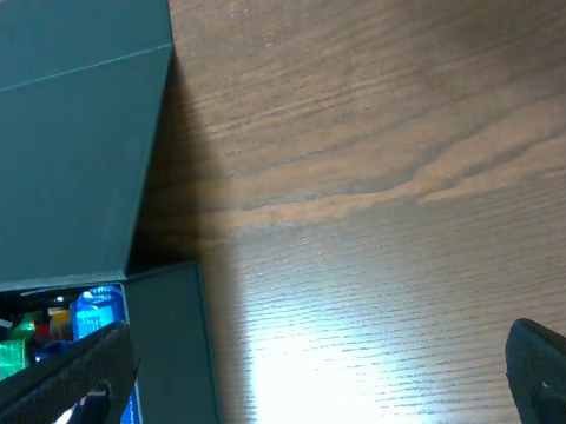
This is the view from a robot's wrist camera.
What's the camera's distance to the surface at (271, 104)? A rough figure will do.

28 cm

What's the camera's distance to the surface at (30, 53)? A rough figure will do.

35 cm

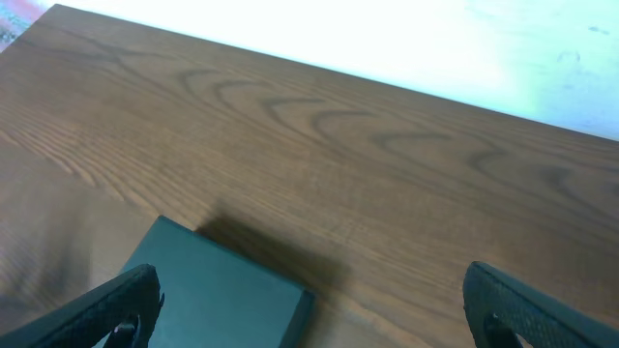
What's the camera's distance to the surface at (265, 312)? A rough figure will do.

31 cm

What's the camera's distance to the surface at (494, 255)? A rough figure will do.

37 cm

